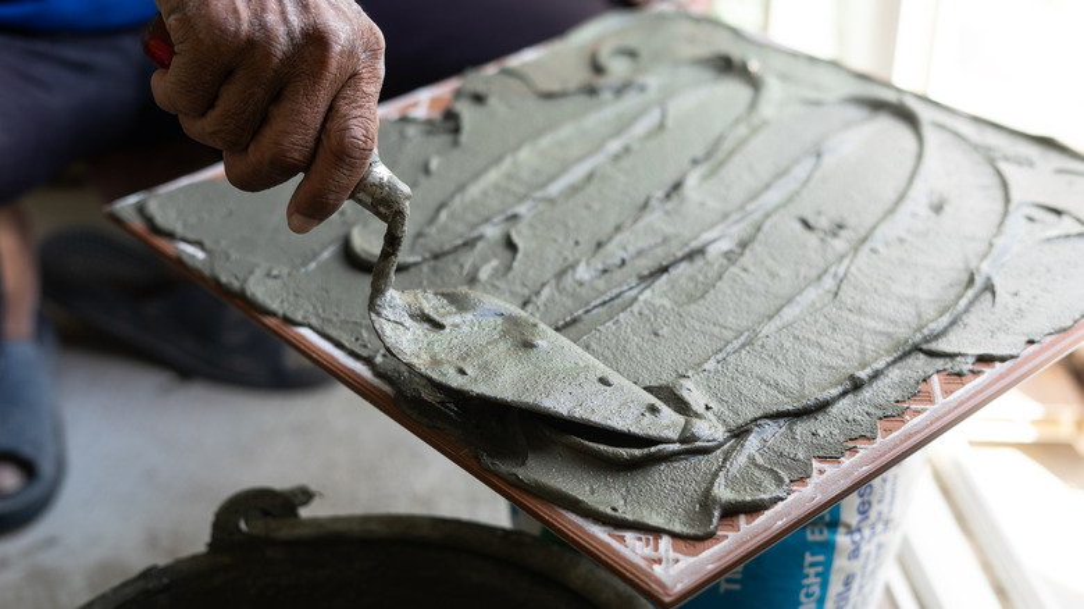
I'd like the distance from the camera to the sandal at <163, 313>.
Roughly 111.2 centimeters
